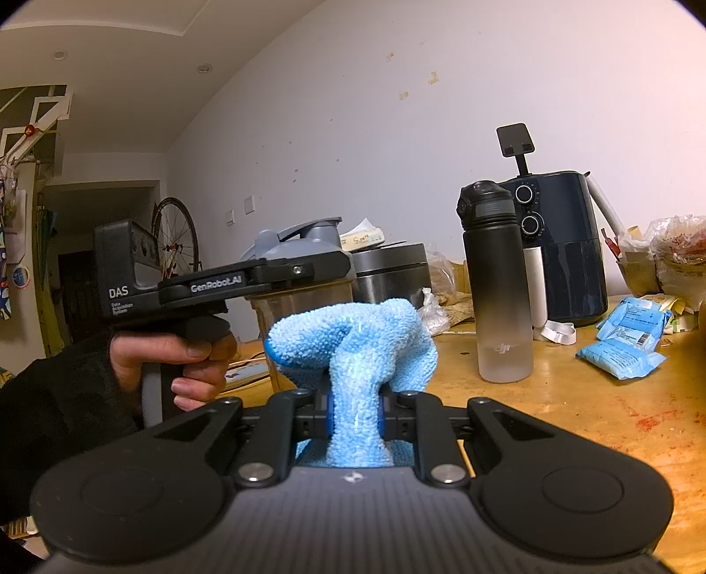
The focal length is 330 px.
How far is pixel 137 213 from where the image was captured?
2833mm

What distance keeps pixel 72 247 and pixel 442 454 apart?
14.767 ft

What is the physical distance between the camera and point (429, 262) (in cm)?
88.5

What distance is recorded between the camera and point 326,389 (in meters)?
0.103

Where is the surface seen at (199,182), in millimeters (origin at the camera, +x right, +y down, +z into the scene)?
(-1120, -855, 2130)

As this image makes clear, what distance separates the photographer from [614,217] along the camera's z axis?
0.561m

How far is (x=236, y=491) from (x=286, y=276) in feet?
0.524

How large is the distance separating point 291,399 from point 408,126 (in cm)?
123.6

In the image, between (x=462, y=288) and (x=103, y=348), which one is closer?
(x=103, y=348)

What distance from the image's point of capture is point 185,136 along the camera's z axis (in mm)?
2248

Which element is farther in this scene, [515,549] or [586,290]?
[586,290]

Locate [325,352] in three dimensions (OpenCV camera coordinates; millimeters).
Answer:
(-9, 19, 112)

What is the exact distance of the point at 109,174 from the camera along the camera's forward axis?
213.0 centimetres

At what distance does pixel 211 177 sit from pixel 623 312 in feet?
7.547

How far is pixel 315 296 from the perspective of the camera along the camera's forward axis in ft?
0.779

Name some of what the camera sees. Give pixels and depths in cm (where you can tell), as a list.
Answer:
- wooden table [573, 419]: 23.4 cm
- translucent tumbler [305, 304]
- steel rice cooker [392, 274]: 71.8 cm
- black-to-clear bottle [496, 287]
- light blue microfibre cloth [353, 340]: 11.1 cm
- dark air fryer [561, 247]: 50.0 cm

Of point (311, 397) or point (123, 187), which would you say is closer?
point (311, 397)

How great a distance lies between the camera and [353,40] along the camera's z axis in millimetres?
1154
